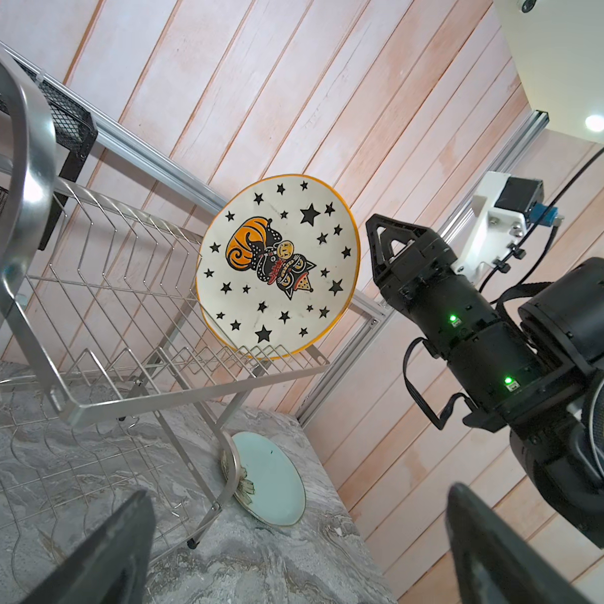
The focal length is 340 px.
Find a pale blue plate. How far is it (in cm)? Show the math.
Position in the image: (274, 498)
Endpoints: (267, 438), (272, 524)
Apparent size = √((272 - 267)² + (524 - 438)²) = 86 px
Real size ≈ 16.4 cm
Distance from the camera = focal length × real size / apparent size = 340 × 16.4 / 86 = 64.8 cm
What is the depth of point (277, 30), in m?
0.48
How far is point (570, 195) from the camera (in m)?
0.71
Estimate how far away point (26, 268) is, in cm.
16.7
